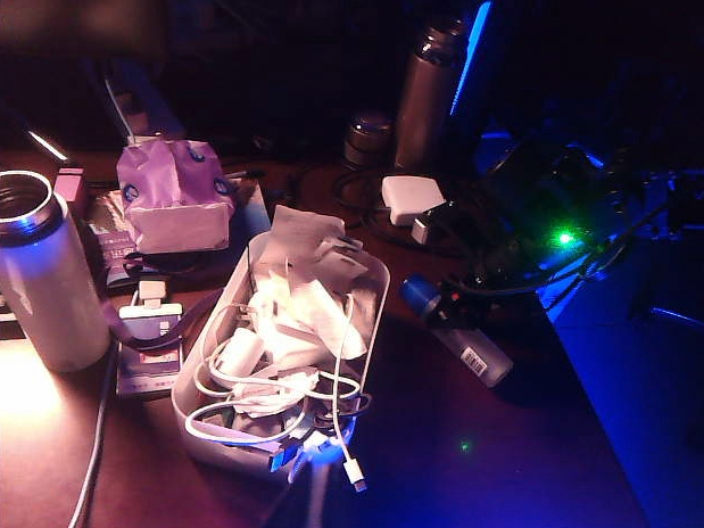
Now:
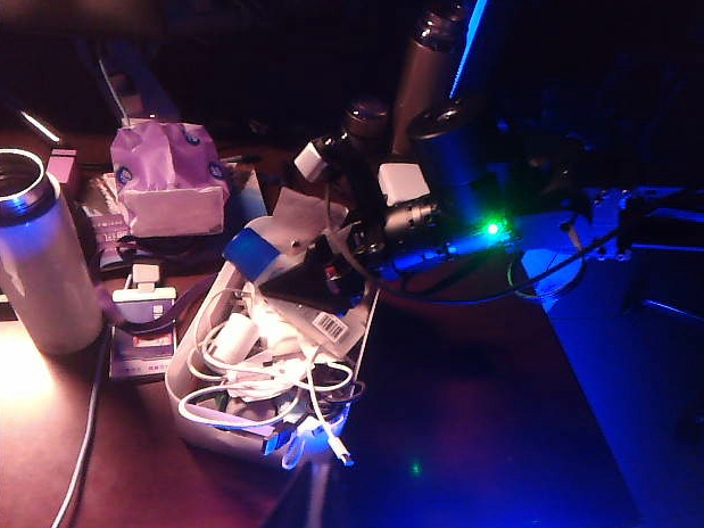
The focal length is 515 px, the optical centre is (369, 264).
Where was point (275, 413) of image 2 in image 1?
[282, 429]
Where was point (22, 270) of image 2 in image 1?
[30, 289]
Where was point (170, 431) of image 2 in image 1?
[177, 448]
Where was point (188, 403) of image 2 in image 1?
[194, 420]
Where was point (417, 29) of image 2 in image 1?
[418, 44]
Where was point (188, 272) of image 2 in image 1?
[194, 288]
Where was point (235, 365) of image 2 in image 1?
[243, 378]
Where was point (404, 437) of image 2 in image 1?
[411, 451]
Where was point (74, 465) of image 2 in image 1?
[82, 484]
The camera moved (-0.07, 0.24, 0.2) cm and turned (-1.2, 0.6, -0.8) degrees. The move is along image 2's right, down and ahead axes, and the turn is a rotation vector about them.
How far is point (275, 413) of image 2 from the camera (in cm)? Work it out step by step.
Match in image 1: (282, 429)
Lens distortion: small
With the camera's turn undone = (282, 429) rotated by (1.2, -0.6, 0.8) degrees = (275, 416)
Parallax in y = 416 − 413 = 3 px, too small to triangulate
Depth by eye ≈ 44.0 cm
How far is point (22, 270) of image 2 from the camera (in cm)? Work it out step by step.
Match in image 1: (30, 289)
Lens distortion: small
With the camera's turn undone = (30, 289) rotated by (1.2, -0.6, 0.8) degrees = (22, 274)
Parallax in y = 274 − 270 = 4 px, too small to triangulate
Depth by eye ≈ 40.2 cm
